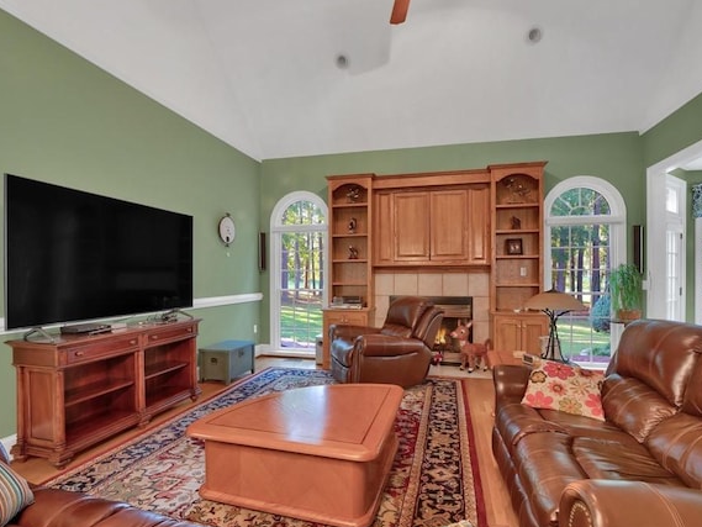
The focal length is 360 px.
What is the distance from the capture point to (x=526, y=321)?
4.44 meters

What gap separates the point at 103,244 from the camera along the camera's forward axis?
2886mm

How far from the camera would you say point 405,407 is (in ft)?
10.9

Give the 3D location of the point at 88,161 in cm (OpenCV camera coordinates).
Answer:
(-221, -86, 316)

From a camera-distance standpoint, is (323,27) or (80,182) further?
(323,27)

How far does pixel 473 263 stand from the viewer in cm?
481

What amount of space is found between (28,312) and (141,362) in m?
0.84

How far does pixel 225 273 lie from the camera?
16.2ft

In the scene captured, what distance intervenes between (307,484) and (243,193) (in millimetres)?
4430

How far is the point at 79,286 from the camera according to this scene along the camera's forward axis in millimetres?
2702

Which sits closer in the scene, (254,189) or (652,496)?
(652,496)

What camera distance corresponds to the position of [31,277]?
239 cm

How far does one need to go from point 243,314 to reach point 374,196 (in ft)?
8.38

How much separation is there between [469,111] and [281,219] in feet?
10.3

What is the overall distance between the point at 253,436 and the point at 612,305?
4.64 metres

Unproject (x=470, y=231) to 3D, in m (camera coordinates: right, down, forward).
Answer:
(1.62, -0.43, 4.85)

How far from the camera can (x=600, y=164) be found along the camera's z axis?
186 inches

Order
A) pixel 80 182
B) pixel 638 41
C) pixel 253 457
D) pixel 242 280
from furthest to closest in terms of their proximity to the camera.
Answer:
pixel 242 280, pixel 638 41, pixel 80 182, pixel 253 457

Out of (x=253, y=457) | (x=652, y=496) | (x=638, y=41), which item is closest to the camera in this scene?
(x=652, y=496)

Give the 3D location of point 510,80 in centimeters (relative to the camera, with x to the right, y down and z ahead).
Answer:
(194, -221, 443)

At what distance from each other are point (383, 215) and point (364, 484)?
3.93 metres

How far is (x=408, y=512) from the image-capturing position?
184cm

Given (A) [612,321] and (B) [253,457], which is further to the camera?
(A) [612,321]
